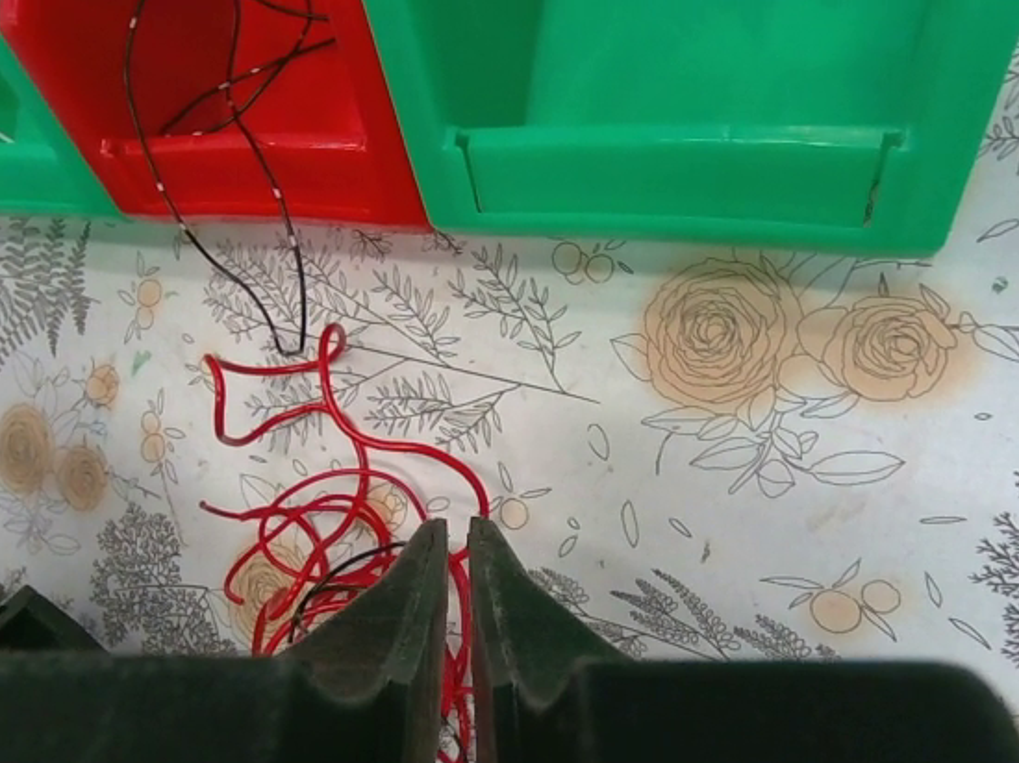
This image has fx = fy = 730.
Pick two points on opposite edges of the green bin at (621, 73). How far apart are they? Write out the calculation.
Physical span: about 11.8 cm
Opposite edges: (401, 123), (986, 123)
Span in the image = 986 - 401 = 585 px
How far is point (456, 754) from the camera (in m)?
0.224
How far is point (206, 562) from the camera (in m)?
0.269
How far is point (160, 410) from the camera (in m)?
0.281
